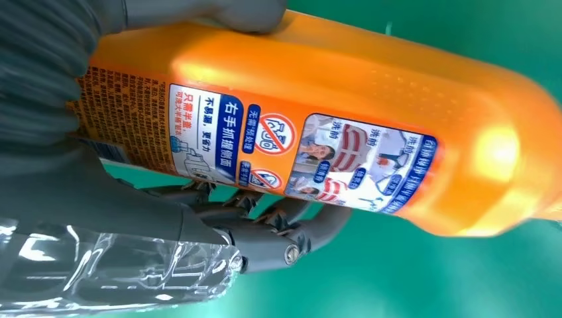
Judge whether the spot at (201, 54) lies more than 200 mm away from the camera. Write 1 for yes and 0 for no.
0
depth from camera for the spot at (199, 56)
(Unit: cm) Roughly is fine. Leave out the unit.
10
